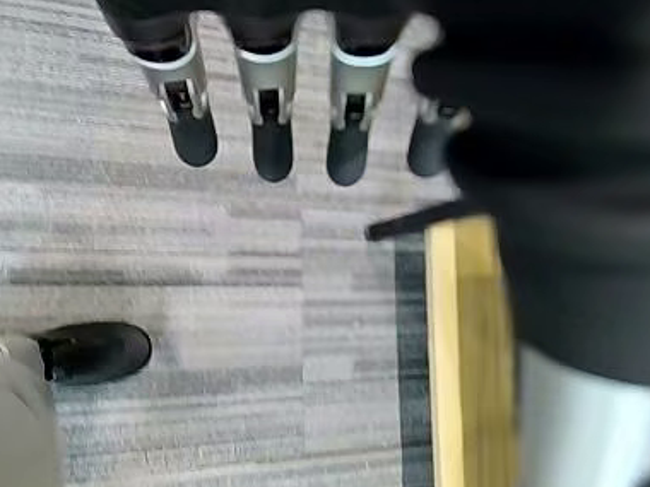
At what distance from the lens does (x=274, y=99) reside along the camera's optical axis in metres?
0.148

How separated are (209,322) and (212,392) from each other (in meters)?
0.077

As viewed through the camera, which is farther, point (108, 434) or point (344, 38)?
point (108, 434)

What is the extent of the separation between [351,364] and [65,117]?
41.7 cm

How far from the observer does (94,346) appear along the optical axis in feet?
1.720

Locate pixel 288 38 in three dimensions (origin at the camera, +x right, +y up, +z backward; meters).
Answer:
(-0.008, 0.045, -0.119)

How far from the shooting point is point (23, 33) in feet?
1.848

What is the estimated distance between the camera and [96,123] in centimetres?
57.9

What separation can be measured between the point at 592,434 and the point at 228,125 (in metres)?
0.588

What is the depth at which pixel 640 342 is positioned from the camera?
67 mm

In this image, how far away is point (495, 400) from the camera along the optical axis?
59.6 centimetres

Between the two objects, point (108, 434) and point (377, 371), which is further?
point (377, 371)

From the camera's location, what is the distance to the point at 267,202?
0.633 m

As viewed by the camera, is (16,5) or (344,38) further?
(16,5)

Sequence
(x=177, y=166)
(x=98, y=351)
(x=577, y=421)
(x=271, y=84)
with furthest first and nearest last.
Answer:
(x=177, y=166)
(x=98, y=351)
(x=271, y=84)
(x=577, y=421)

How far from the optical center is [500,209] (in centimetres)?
6.8

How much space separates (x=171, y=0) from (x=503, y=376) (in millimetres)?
600

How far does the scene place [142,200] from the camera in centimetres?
58.7

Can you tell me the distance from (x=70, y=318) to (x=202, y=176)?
0.201 metres

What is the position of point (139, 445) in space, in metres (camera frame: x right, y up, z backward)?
(-0.192, -0.211, -0.563)

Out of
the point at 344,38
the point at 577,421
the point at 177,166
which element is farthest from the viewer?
the point at 177,166

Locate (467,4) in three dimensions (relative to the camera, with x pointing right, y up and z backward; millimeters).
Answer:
(15, 25, -55)

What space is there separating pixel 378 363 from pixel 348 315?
74 millimetres
